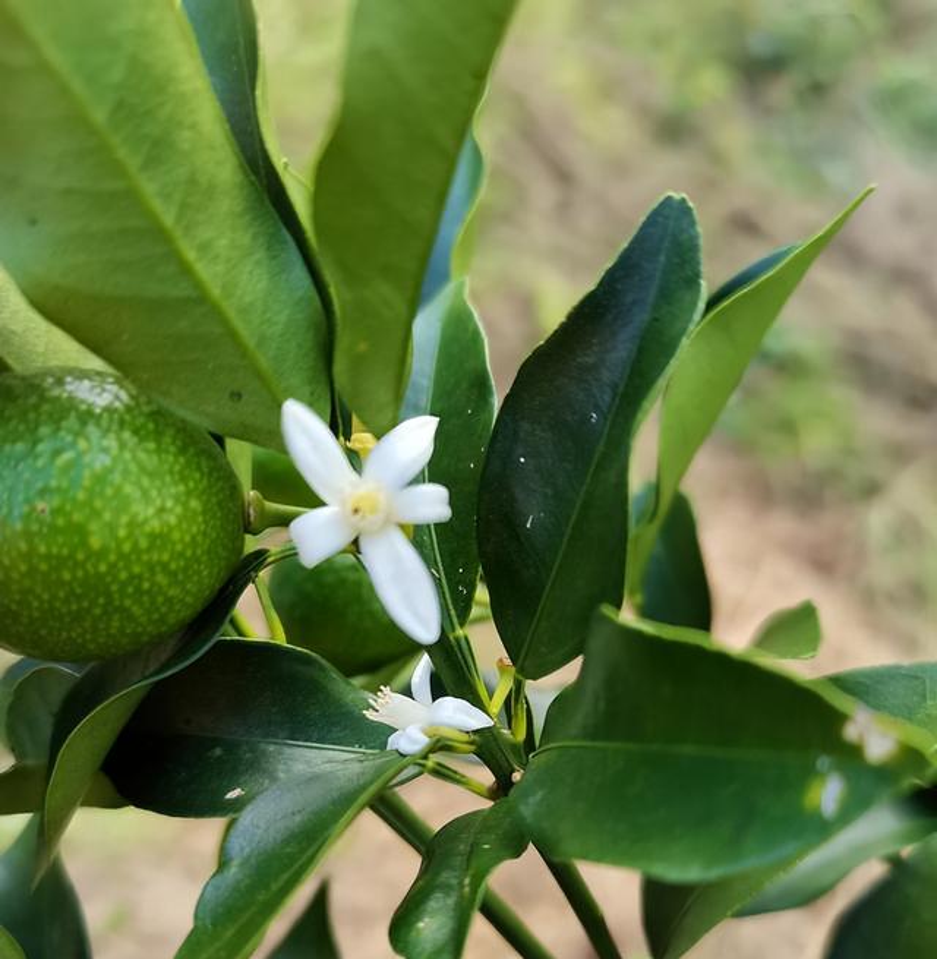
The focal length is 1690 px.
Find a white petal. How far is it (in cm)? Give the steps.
Pixel: (401, 583)
Edges: (376, 532), (432, 642)
Size in the image = sqrt((432 - 376)**2 + (642 - 532)**2) = 123 px
Real size ~ 1.1 cm
Distance = focal length * real size / size in the image = 1690 * 1.1 / 123 = 15.1 cm
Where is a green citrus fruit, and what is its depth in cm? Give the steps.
Pixel: (337, 614)
Edges: (274, 567), (397, 659)
Size in the image = sqrt((397 - 274)**2 + (659 - 567)**2) = 154 px
Real size ~ 1.8 cm
Distance = focal length * real size / size in the image = 1690 * 1.8 / 154 = 19.8 cm
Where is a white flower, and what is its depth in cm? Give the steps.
Pixel: (371, 511)
Edges: (295, 400), (435, 640)
Size in the image = sqrt((435 - 295)**2 + (640 - 400)**2) = 278 px
Real size ~ 2.5 cm
Distance = focal length * real size / size in the image = 1690 * 2.5 / 278 = 15.2 cm
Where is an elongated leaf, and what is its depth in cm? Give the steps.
Pixel: (580, 442)
Edges: (514, 662), (668, 196)
Size in the image = sqrt((668 - 514)**2 + (662 - 196)**2) = 491 px
Real size ~ 4.7 cm
Distance = focal length * real size / size in the image = 1690 * 4.7 / 491 = 16.2 cm
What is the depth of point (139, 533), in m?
0.157
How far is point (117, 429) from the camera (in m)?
0.158
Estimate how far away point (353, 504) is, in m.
0.154
